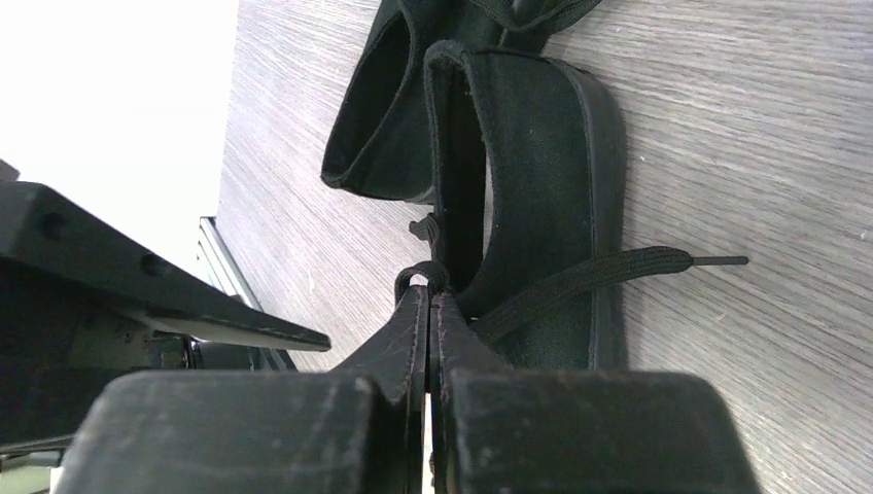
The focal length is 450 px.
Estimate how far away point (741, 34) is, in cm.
14.9
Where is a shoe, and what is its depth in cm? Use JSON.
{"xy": [525, 115], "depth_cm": 15.4}
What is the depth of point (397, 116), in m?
0.210
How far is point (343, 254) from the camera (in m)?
0.367
